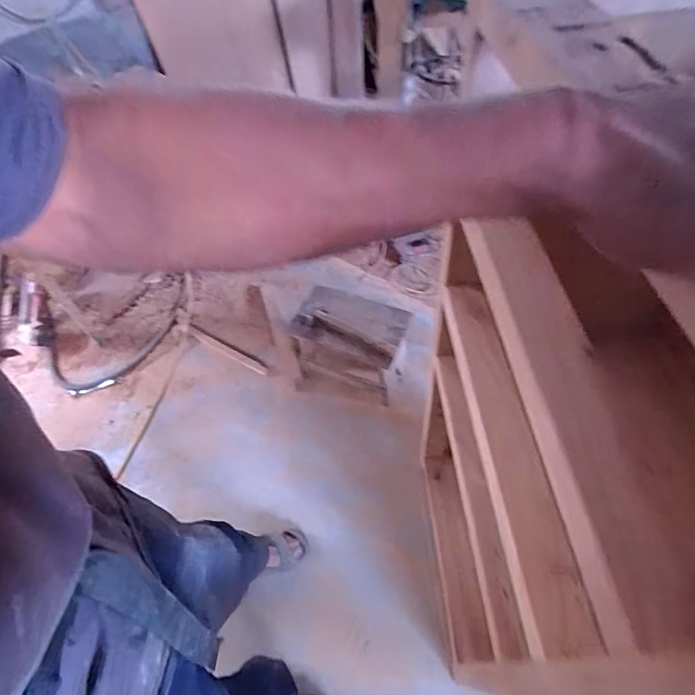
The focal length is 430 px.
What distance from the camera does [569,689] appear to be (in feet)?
3.08

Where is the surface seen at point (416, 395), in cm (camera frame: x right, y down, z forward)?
(24.3, 16.9, 151.1)

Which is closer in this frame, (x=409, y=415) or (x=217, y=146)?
(x=217, y=146)

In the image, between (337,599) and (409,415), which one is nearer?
(337,599)

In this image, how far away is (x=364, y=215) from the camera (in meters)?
0.19

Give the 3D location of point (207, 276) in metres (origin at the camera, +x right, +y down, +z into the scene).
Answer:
(-0.650, -0.327, 1.978)

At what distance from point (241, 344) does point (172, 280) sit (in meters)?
0.51

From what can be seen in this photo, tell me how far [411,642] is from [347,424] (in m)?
0.63

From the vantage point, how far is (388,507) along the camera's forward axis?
1.32 m

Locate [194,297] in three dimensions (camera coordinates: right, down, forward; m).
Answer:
(-0.668, -0.217, 1.865)

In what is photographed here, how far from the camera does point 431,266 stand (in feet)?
6.93

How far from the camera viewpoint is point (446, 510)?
1219 millimetres

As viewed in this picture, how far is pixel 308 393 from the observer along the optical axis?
1524mm

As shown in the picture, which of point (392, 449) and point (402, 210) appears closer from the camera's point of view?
point (402, 210)

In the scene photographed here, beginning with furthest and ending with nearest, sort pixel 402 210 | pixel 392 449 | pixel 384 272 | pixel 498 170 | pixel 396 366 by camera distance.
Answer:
pixel 384 272 → pixel 396 366 → pixel 392 449 → pixel 402 210 → pixel 498 170

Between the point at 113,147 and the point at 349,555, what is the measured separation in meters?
1.29

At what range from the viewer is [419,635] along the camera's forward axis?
1.10 meters

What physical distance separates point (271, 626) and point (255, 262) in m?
1.24

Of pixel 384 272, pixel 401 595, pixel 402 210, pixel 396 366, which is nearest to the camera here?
pixel 402 210

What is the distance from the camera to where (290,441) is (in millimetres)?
1465

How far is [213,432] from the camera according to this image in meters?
1.48

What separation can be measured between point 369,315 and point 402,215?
121.4 cm

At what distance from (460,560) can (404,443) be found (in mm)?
371
